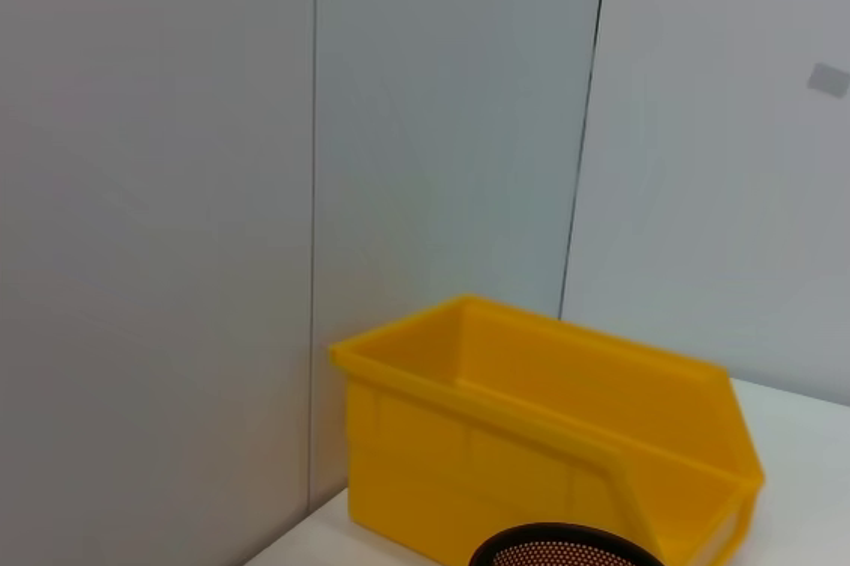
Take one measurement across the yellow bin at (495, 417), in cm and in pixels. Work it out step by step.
Physical span ≈ 24.5 cm
Opposite edges: (348, 400), (750, 514)
Span in pixels = √((750 - 348)² + (514 - 400)²) = 418 px
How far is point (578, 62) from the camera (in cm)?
80.7
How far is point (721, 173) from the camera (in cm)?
80.7
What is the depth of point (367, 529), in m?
0.572
